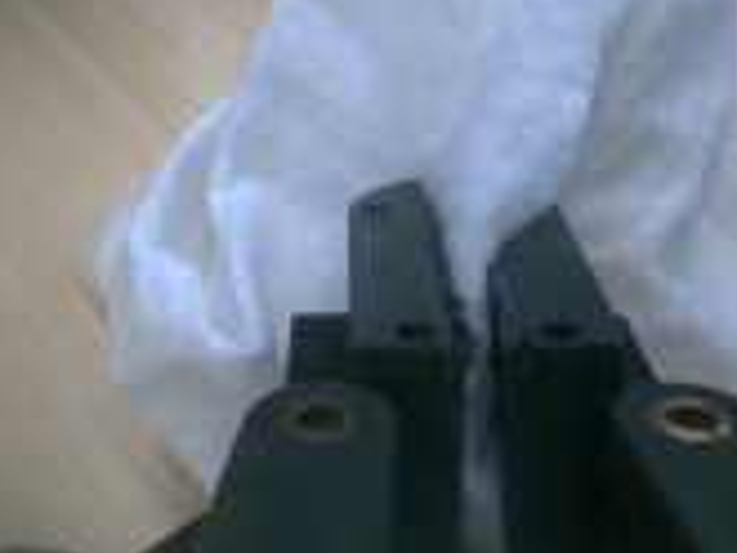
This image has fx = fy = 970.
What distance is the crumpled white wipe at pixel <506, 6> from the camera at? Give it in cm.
Close to 10.0 centimetres.
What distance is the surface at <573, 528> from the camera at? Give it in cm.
Close to 7.7 centimetres.
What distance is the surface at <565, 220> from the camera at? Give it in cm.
Close to 9.3 centimetres.
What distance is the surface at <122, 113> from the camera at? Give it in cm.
Close to 16.3 centimetres.
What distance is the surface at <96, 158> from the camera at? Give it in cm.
Close to 15.9 centimetres.
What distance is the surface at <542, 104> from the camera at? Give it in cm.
Close to 9.7 centimetres.
